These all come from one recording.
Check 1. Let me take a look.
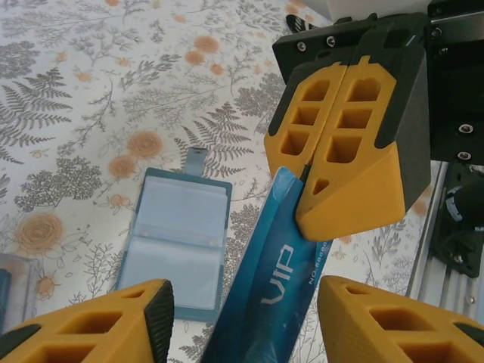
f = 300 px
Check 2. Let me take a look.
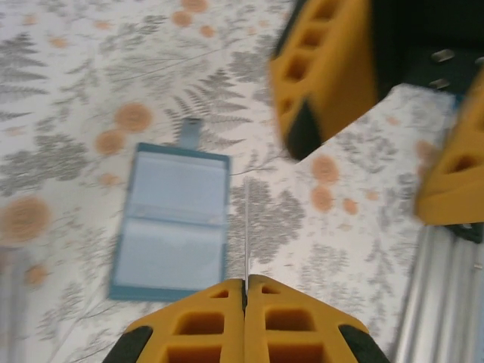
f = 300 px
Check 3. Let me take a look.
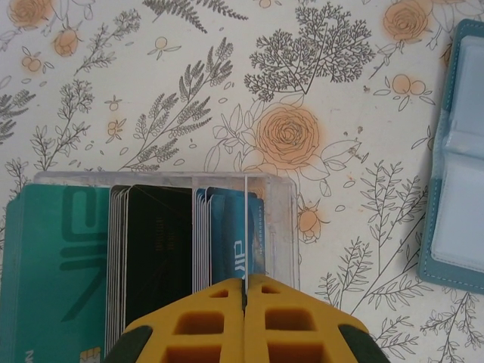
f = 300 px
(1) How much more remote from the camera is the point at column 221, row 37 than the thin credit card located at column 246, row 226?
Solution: 6.5 cm
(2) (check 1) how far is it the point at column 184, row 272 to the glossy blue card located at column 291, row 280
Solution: 22.1 cm
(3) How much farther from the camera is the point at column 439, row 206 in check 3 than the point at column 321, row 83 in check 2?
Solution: 6.3 cm
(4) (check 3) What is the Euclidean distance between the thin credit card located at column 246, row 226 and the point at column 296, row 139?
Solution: 7.8 cm
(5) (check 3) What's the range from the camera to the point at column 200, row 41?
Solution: 19.5 cm
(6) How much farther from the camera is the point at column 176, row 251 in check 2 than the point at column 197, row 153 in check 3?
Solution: 9.8 cm
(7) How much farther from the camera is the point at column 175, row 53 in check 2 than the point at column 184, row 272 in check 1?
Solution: 8.1 cm
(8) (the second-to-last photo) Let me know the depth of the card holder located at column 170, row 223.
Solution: 29.3 cm
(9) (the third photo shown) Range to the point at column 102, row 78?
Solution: 19.6 cm
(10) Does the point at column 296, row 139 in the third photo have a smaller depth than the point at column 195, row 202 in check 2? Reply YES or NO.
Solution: YES
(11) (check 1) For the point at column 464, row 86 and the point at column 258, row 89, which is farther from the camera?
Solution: the point at column 258, row 89
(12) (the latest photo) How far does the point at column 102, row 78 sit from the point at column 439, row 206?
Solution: 22.1 cm
